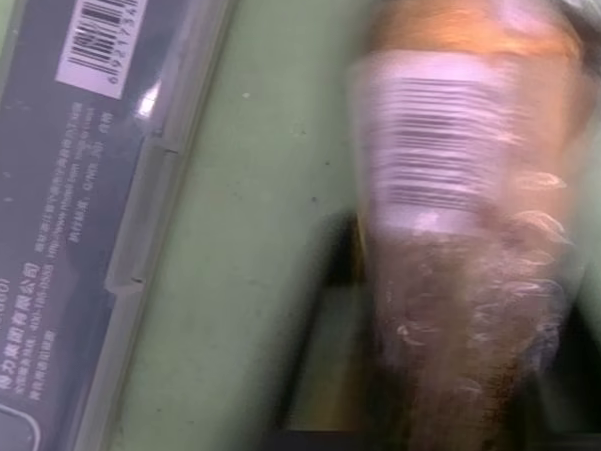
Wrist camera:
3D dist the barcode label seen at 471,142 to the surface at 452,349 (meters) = 0.032
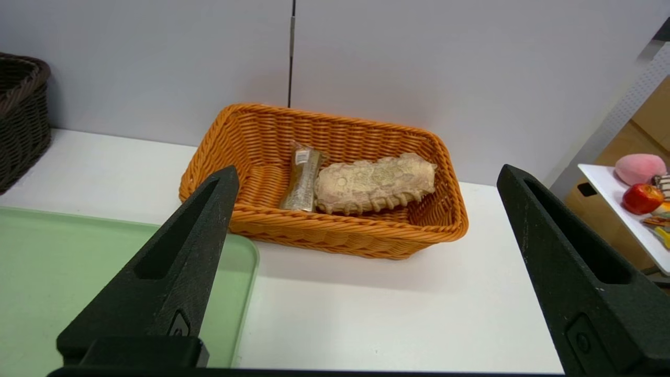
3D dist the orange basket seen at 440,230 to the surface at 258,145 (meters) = 0.271
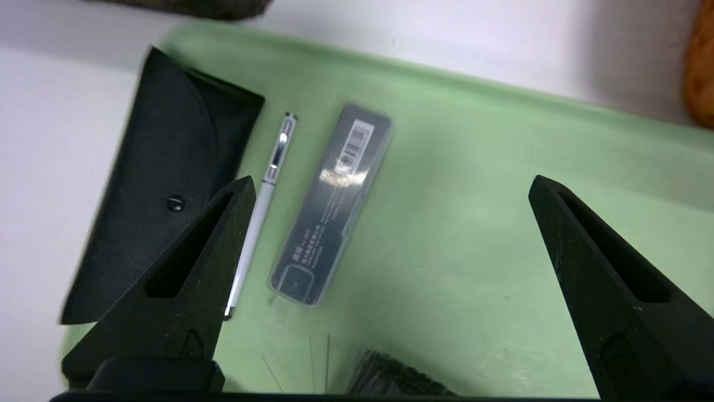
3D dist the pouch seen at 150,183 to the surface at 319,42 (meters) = 0.142
